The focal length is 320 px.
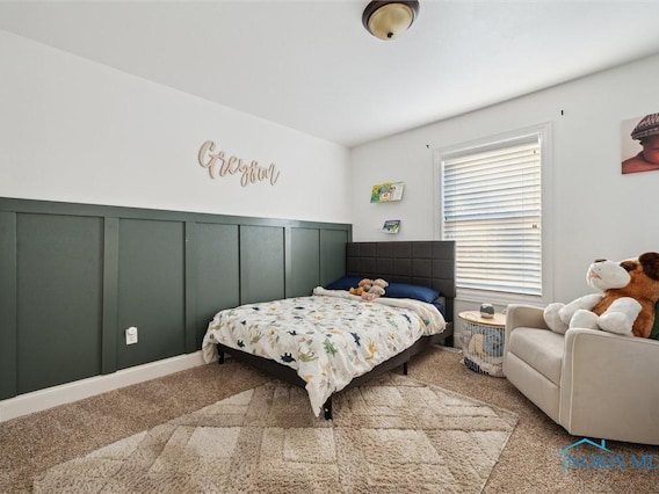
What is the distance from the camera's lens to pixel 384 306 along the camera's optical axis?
3116 mm

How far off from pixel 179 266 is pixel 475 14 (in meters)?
2.86

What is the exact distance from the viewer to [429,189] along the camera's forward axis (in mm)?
3821

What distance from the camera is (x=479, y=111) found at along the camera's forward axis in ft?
11.2

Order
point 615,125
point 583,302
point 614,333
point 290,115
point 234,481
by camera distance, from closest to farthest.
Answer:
point 234,481, point 614,333, point 583,302, point 615,125, point 290,115

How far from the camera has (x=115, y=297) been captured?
240 centimetres

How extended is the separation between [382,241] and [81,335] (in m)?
3.26

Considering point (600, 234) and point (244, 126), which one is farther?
point (244, 126)

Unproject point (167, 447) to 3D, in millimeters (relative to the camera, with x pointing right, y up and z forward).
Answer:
(-893, -1100, 1710)

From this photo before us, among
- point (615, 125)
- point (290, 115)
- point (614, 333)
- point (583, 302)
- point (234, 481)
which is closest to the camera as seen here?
point (234, 481)

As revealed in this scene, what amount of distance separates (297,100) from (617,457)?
3392 millimetres

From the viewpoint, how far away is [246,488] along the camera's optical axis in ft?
4.73

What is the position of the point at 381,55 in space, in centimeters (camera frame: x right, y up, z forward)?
(38, 143, 239)

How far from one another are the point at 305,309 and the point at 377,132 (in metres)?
2.41

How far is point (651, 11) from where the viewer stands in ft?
6.74

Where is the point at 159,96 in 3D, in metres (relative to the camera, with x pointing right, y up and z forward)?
(-1.48, 1.30, 2.69)

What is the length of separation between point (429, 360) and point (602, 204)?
1.97 m

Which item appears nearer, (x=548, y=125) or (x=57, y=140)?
(x=57, y=140)

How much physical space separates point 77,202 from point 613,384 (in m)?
3.55

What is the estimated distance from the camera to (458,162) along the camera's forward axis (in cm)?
364

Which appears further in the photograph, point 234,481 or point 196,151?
point 196,151

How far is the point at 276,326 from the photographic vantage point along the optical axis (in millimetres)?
2387

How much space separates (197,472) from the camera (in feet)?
5.03
